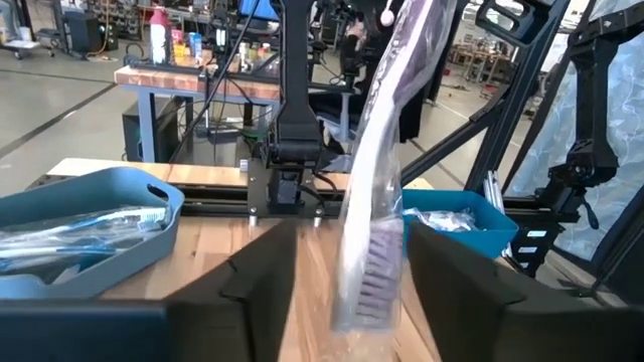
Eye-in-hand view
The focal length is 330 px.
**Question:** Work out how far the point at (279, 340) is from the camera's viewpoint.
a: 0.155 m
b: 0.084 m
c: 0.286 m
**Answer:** b

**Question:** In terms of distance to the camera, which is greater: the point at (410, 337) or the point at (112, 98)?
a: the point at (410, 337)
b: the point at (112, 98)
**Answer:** b

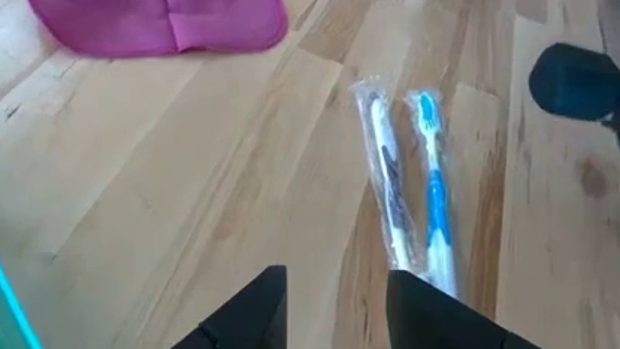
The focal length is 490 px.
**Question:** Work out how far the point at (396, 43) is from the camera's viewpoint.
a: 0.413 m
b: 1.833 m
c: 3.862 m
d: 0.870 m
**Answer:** a

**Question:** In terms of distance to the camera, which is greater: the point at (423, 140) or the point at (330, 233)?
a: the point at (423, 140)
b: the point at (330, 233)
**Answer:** a

